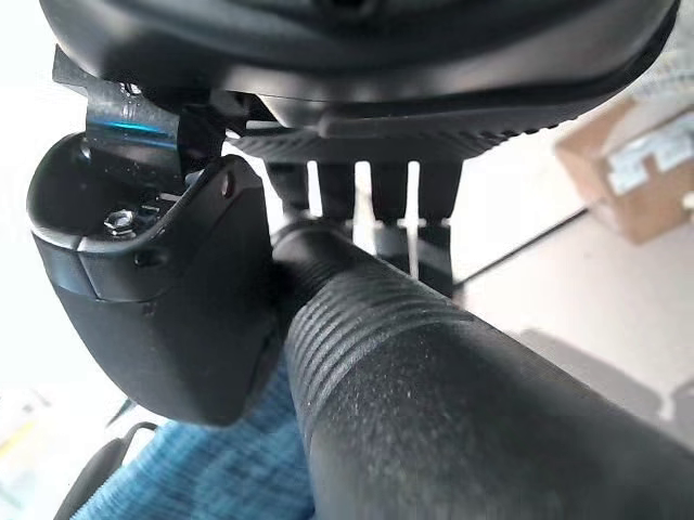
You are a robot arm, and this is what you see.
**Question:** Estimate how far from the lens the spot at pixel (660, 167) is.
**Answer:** About 85.3 centimeters.

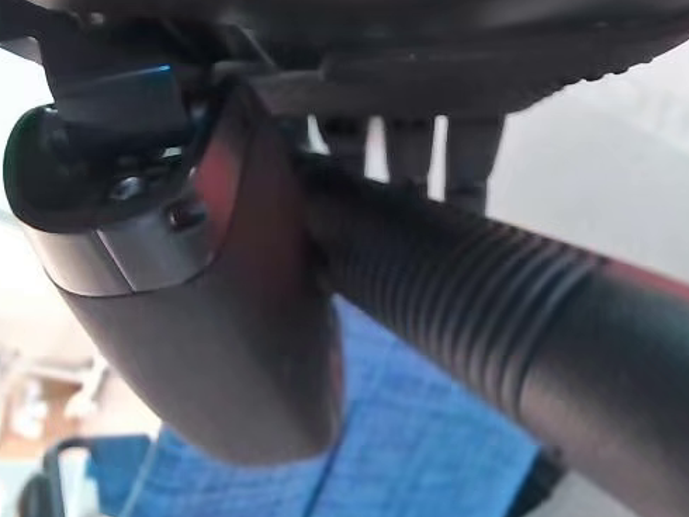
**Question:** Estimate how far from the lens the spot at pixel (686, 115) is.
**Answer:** About 71.4 centimeters.

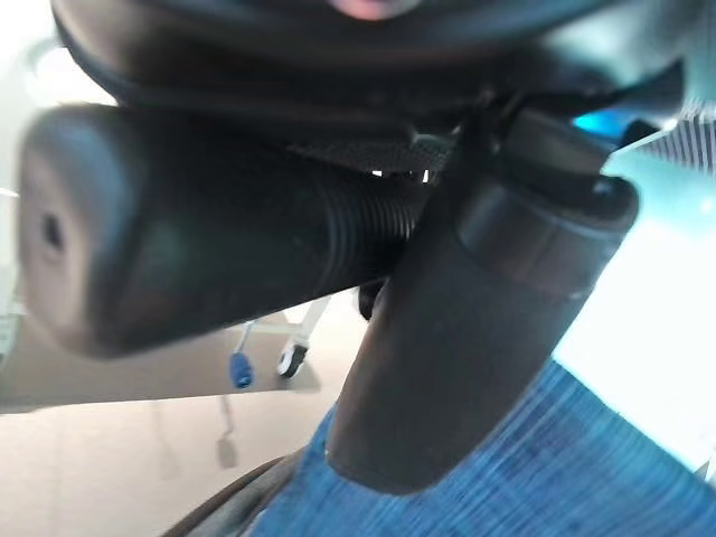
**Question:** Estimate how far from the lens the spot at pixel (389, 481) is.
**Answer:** About 8.4 centimeters.

